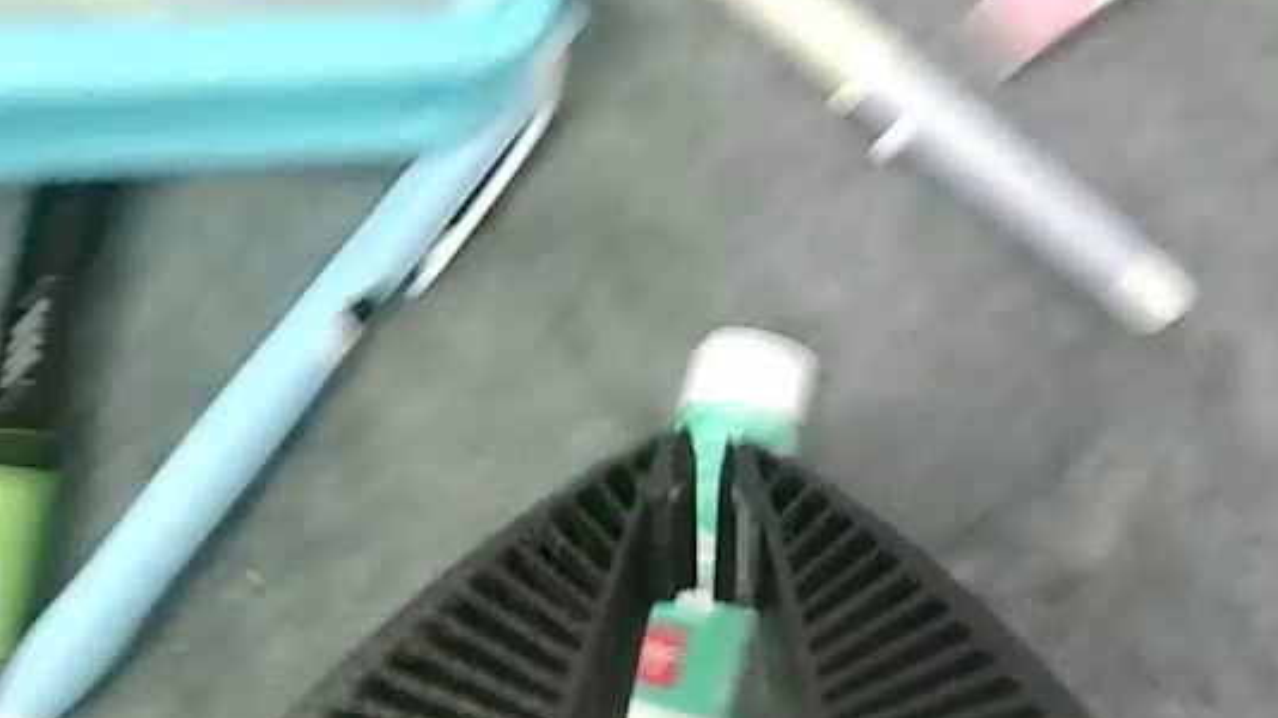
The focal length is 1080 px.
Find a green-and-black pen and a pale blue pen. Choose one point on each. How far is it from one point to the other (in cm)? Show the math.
Green-and-black pen: pixel (63, 209), depth: about 16.4 cm
Pale blue pen: pixel (441, 197), depth: about 18.3 cm
Gap across the image: about 5.1 cm
Depth gap = 18.3 - 16.4 = 1.9 cm
Total distance = sqrt(gap across the image^2 + depth gap^2) = sqrt(5.1^2 + 1.9^2) = 5.4 cm
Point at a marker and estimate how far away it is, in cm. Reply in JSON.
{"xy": [920, 113], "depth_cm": 21.2}
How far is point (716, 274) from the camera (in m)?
0.20
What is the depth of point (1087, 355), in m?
0.22
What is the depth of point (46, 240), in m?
0.16
